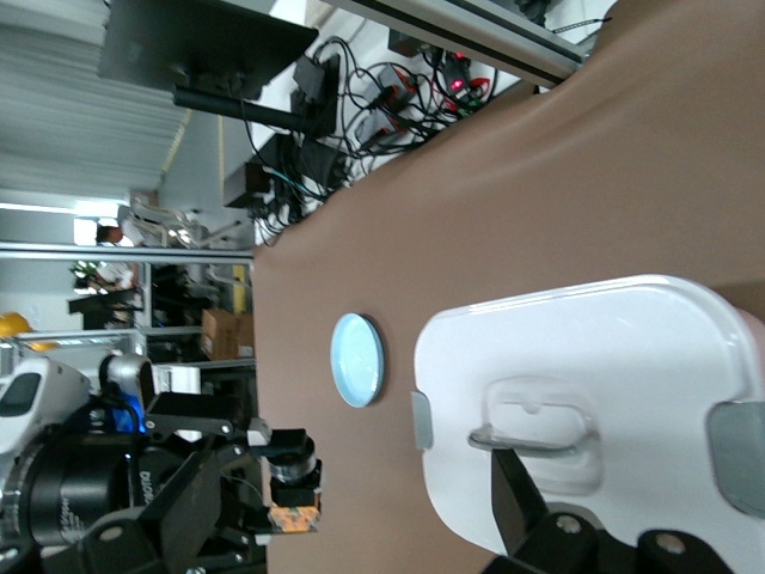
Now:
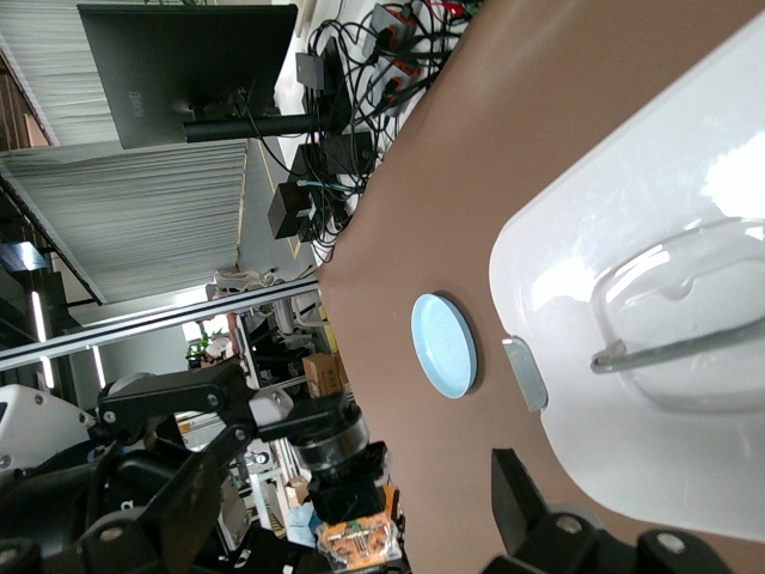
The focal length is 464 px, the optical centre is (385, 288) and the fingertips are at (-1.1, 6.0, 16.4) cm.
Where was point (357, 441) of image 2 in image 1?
[309, 465]
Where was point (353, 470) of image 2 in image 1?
[302, 481]
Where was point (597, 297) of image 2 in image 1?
[485, 391]
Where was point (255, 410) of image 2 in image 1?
[250, 437]
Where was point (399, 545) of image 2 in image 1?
[317, 522]
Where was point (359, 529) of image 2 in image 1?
[296, 511]
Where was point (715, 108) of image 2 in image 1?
[581, 317]
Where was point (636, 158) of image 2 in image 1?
[532, 321]
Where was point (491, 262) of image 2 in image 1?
[423, 334]
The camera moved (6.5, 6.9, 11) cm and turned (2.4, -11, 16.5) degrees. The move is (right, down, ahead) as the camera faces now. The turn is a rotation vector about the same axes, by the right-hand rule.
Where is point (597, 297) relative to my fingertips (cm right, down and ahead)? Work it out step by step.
Match in image 1: (485, 391)
Lens distortion: small
With the camera's turn undone = (485, 391) rotated by (-2.4, 11, -16.5) degrees = (615, 370)
Parallax in y = 370 - 297 = 73 px
Pixels from centre = 370 - 288 = 82 px
Depth = (focal length × move down - pixels from centre × move ahead) / parallax = (464 × 6.9 - 82 × 11) / 73 = (3201.6 - 902) / 73 = 2299.6 / 73 = 31.5 cm
Right of the camera = (x - centre x) × depth / focal length = (597 - 385) × 31.5 / 464 = 14.4 cm
Down from the camera = (y - centre y) × depth / focal length = (297 - 288) × 31.5 / 464 = 0.6 cm
Offset = (right, down, depth) - fingertips = (14.4, 0.6, 31.5) - (-1.1, 6.0, 16.4) = (15.5, -5.4, 15.1) cm
Would the fingertips close on that exact spot? no
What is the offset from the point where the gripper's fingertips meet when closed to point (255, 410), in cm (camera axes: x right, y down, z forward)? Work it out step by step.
Match in image 1: (250, 437)
Lens distortion: small
With the camera's turn undone = (250, 437) rotated by (-2.4, 11, -16.5) degrees = (389, 474)
Parallax in x = 389 - 255 = 134 px
Pixels from centre = 389 - 385 = 4 px
Depth = (focal length × move right - pixels from centre × move ahead) / parallax = (464 × 6.5 - 4 × 11) / 134 = (3016 - 44) / 134 = 2972 / 134 = 22.2 cm
Right of the camera = (x - centre x) × depth / focal length = (255 - 385) × 22.2 / 464 = -6.2 cm
Down from the camera = (y - centre y) × depth / focal length = (410 - 288) × 22.2 / 464 = 5.8 cm
Offset = (right, down, depth) - fingertips = (-6.2, 5.8, 22.2) - (-1.1, 6.0, 16.4) = (-5.1, -0.2, 5.8) cm
Would the fingertips close on that exact spot? no
